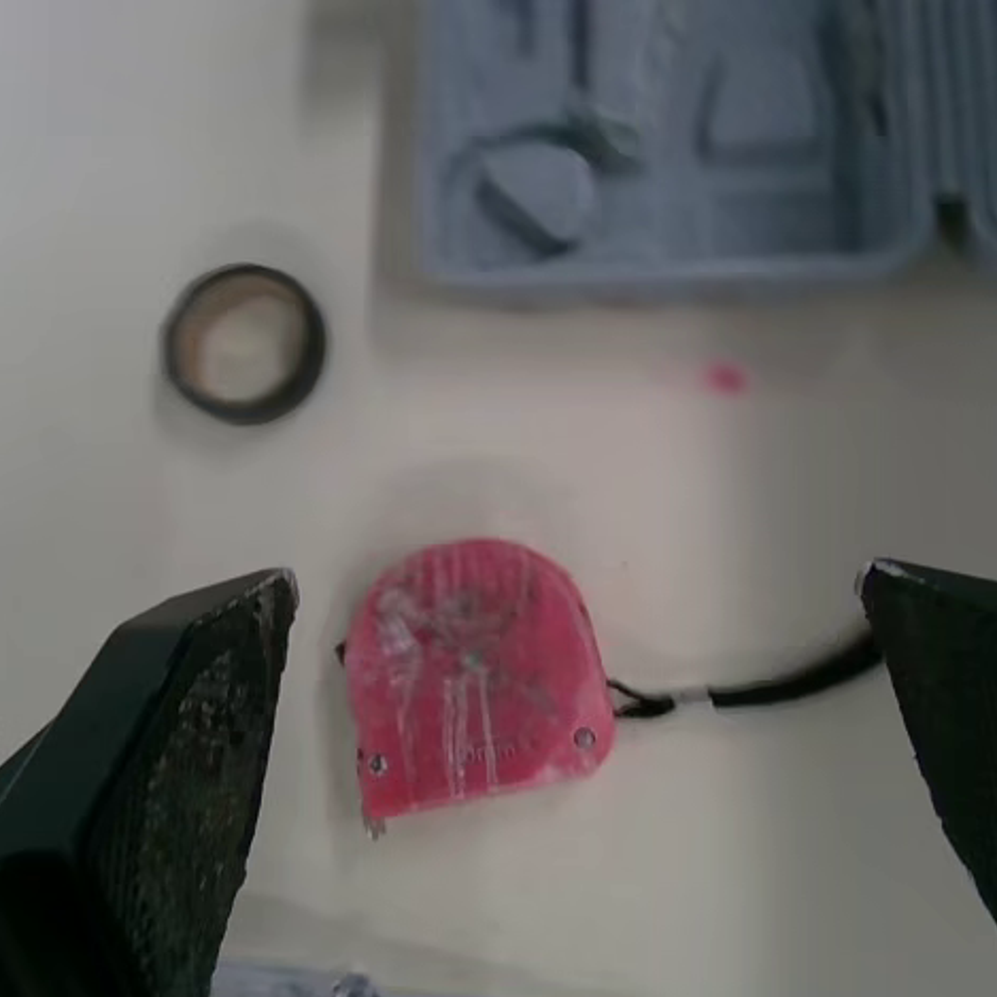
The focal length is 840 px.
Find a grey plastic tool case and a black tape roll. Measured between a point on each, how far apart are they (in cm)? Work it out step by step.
Grey plastic tool case: pixel (619, 147), depth ≈ 19.5 cm
Black tape roll: pixel (213, 296), depth ≈ 21.2 cm
Offset across the image ≈ 10.5 cm
Depth offset = 21.2 - 19.5 = 1.7 cm
Total distance = √(offset across the image² + depth offset²) = √(10.5² + 1.7²) = 10.6 cm
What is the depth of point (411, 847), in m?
0.181
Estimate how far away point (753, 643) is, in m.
0.182
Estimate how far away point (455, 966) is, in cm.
17.6
